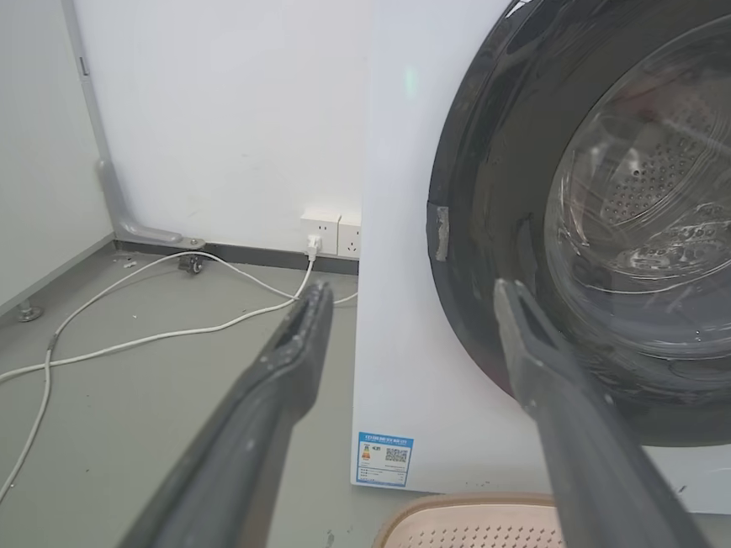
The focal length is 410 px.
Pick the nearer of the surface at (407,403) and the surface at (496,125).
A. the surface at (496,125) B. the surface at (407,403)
A
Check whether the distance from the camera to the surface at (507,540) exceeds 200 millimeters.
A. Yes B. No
A
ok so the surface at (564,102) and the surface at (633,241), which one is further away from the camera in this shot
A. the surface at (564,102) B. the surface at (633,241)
B
